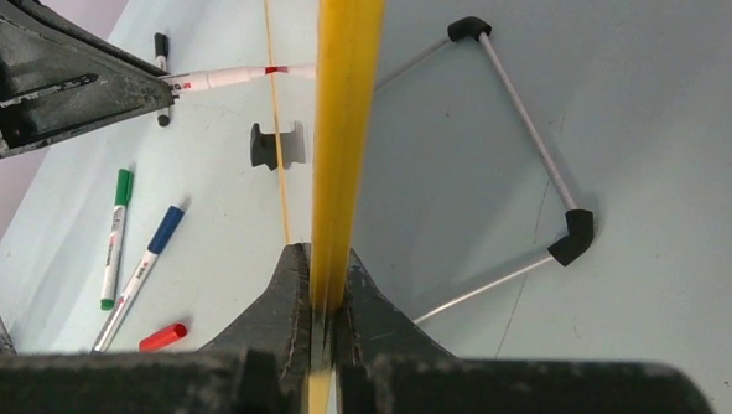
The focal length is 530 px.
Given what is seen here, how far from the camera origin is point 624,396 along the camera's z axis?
0.114 feet

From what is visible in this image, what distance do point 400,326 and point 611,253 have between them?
0.160 m

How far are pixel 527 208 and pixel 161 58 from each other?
0.444 m

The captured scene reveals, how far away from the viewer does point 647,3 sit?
249mm

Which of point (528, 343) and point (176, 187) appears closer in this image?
point (528, 343)

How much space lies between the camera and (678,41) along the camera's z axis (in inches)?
9.23

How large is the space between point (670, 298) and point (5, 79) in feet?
0.974

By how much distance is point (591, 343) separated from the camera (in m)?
0.213

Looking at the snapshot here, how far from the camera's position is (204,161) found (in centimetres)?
43.2

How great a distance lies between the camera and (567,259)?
0.227m

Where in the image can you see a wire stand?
(536,135)

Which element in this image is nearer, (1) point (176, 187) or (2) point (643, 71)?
(2) point (643, 71)

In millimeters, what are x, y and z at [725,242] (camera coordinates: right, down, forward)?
(128, 13, 199)

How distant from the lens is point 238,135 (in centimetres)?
41.6

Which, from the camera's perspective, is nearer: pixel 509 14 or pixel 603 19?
pixel 603 19

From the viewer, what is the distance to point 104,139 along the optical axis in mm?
580

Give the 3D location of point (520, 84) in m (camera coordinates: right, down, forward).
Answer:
(0.078, -0.062, 0.274)
